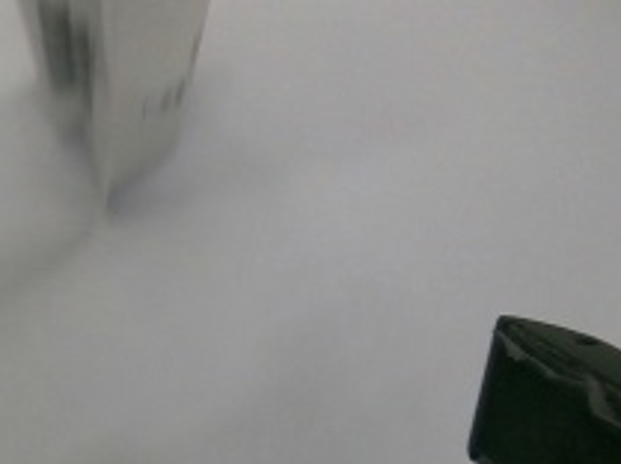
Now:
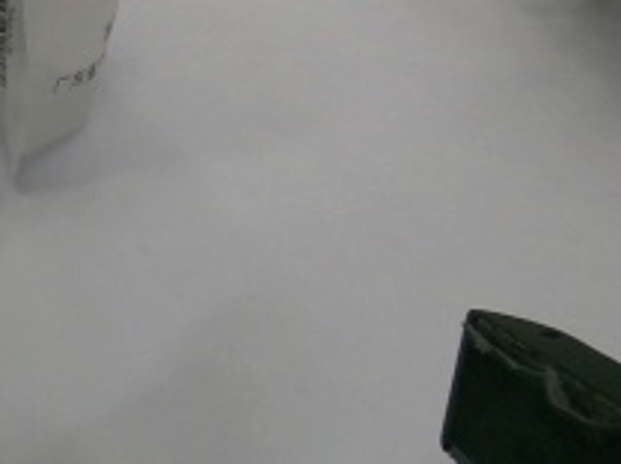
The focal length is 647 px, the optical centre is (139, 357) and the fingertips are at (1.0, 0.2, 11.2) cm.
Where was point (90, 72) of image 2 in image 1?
[179, 91]
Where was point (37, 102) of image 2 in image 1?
[123, 123]
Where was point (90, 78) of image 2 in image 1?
[180, 98]
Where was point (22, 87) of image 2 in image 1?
[107, 110]
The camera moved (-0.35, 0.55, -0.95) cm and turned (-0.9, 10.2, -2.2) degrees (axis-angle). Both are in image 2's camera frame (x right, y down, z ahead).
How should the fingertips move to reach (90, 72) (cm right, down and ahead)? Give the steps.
Match in image 1: (179, 91)
Lens distortion: small
Without the rotation = (179, 91) rotated by (0.9, -10.2, 2.2) degrees = (74, 78)
Shift in x = 74 − 90 = -16 px
Pixels from centre = 74 − 139 = -65 px
Depth = (focal length × move right − pixels from centre × move ahead) / shift = (647 × (-0.35) − (-65) × (-0.95)) / (-16) = (-226.45 − 61.75) / (-16) = -288.2 / (-16) = 18.0 cm
Right of the camera = (x − centre x) × depth / focal length = (90 − 139) × 18.0 / 647 = -1.4 cm
Down from the camera = (y − centre y) × depth / focal length = (72 − 357) × 18.0 / 647 = -7.9 cm
From the fingertips = (right, down, depth) − fingertips = (-1.4, -7.9, 18.0) − (1.0, 0.2, 11.2) = (-2.4, -8.1, 6.8) cm
Between the fingers? no
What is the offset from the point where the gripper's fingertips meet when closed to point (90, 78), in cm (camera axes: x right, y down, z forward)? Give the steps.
Match in image 1: (180, 98)
Lens distortion: small
Without the rotation = (180, 98) rotated by (0.9, -10.2, 2.2) degrees = (75, 85)
Shift in x = 75 − 90 = -15 px
Pixels from centre = 75 − 139 = -64 px
Depth = (focal length × move right − pixels from centre × move ahead) / shift = (647 × (-0.35) − (-64) × (-0.95)) / (-15) = (-226.45 − 60.8) / (-15) = -287.25 / (-15) = 19.1 cm
Right of the camera = (x − centre x) × depth / focal length = (90 − 139) × 19.1 / 647 = -1.4 cm
Down from the camera = (y − centre y) × depth / focal length = (78 − 357) × 19.1 / 647 = -8.2 cm
From the fingertips = (right, down, depth) − fingertips = (-1.4, -8.2, 19.1) − (1.0, 0.2, 11.2) = (-2.4, -8.4, 7.9) cm
Between the fingers? no
